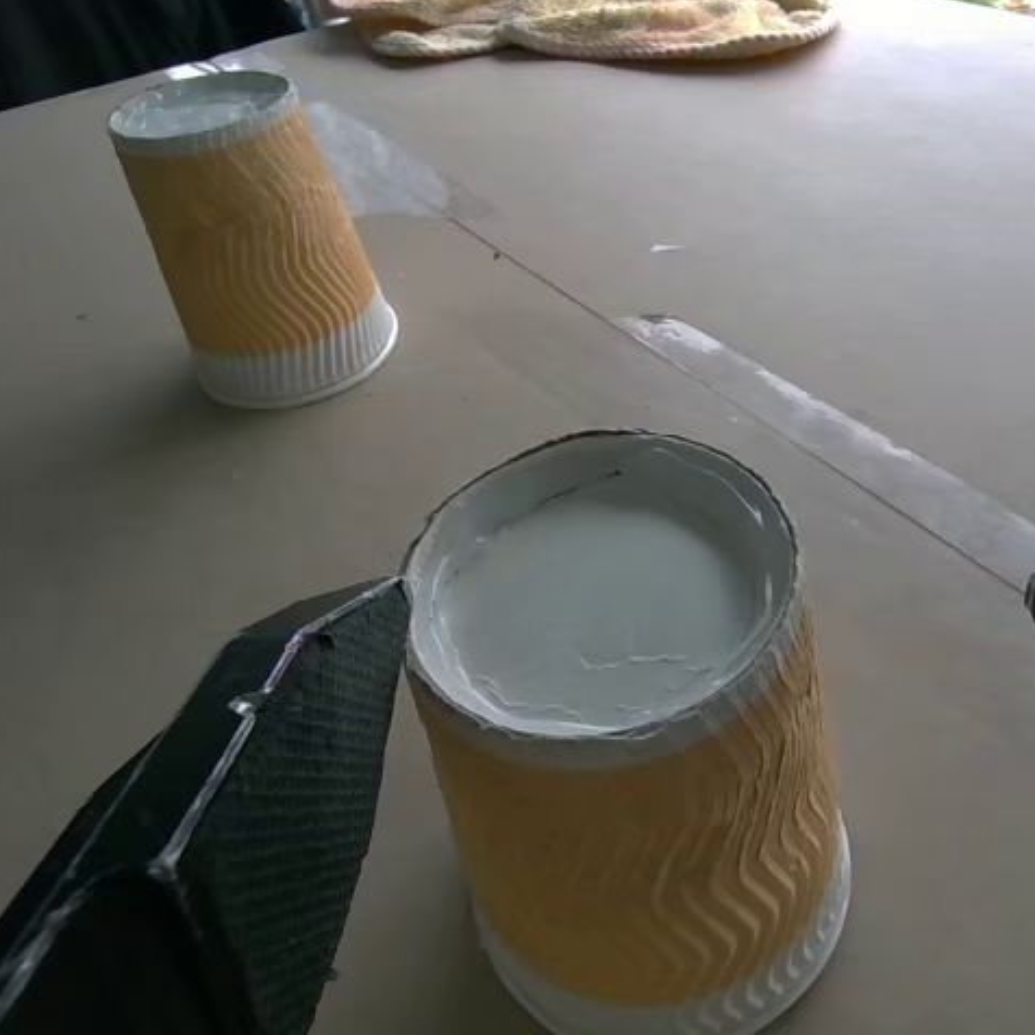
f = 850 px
The real-world width of the cup at x=290, y=322 is close to 5.7 cm.
The real-world length of the cup at x=290, y=322 comes to approximately 10.2 cm.
The camera is separated from the cup at x=290, y=322 by 25.9 cm.
